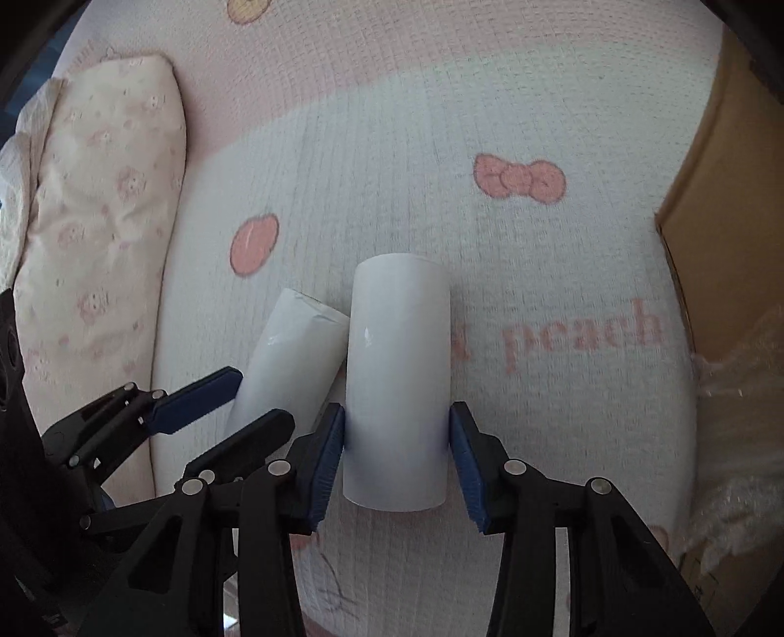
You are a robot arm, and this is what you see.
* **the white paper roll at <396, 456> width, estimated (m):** 0.040
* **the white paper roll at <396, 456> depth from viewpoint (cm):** 10.0
